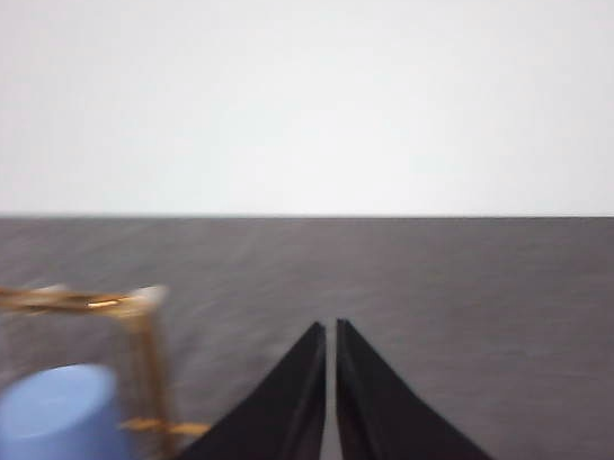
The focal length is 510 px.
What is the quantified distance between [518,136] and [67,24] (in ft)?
2.16

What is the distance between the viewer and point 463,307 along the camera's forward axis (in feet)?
1.81

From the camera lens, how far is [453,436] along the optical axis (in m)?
0.07

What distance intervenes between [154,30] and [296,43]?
0.20 meters

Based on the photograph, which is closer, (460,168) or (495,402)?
(495,402)

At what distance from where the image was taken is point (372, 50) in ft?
2.20

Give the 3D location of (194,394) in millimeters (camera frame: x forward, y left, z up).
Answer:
(477, 103, -151)

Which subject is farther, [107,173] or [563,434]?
[107,173]

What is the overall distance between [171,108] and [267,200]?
19.6cm

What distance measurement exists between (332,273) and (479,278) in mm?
176

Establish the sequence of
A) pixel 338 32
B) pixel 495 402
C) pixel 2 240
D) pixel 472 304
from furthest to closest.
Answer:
pixel 2 240
pixel 338 32
pixel 472 304
pixel 495 402

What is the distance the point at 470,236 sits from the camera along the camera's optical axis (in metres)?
0.69

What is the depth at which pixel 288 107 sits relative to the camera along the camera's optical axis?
2.366 feet

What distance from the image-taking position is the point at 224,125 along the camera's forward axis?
2.463 feet

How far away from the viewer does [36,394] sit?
266mm

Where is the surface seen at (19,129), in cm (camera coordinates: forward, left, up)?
(82.4, 45.4, 15.9)

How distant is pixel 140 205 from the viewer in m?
0.84

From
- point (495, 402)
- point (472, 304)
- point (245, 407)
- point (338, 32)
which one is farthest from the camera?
point (338, 32)

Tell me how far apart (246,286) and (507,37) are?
17.94 inches

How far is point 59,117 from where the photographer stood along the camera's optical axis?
80.2 cm

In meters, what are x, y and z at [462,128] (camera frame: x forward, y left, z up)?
(0.686, -0.213, 0.139)

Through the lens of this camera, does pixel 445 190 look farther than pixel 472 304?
Yes

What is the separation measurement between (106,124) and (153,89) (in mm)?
101
